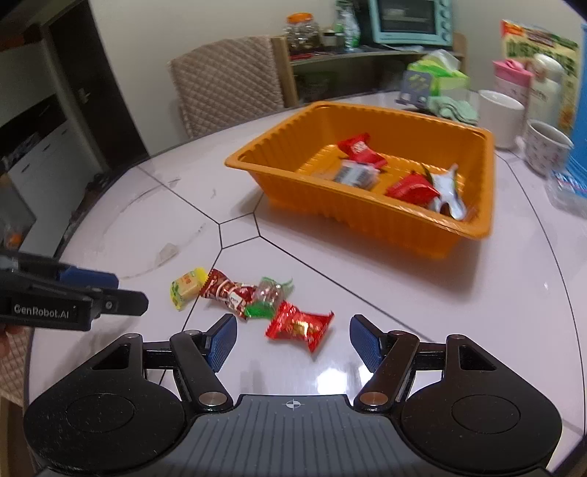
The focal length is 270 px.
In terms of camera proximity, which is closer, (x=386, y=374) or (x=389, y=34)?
(x=386, y=374)

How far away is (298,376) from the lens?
19.2 centimetres

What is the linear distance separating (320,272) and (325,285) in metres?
0.016

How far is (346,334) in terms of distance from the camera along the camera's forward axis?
208 millimetres

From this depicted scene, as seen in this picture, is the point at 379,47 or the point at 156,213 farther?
the point at 379,47

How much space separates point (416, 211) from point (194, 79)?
1.102m

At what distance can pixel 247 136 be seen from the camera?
50.0 cm

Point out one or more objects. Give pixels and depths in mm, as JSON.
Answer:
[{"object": "quilted chair", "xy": [227, 84], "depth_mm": 954}, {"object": "orange tray", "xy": [330, 212], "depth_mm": 278}]

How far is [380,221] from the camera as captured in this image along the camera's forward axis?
23.7 cm

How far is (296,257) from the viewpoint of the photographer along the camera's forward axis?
10.64 inches

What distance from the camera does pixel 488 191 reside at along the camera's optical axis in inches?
7.44

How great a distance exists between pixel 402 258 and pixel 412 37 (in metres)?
1.232

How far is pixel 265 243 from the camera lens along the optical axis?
0.956ft

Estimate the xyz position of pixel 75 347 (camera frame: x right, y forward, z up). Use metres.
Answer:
(-0.261, 0.238, -0.114)

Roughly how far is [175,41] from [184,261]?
1253mm

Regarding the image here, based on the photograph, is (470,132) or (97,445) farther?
(470,132)

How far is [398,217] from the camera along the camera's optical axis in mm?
215

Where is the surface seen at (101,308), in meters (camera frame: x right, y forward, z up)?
(-0.129, 0.149, -0.037)
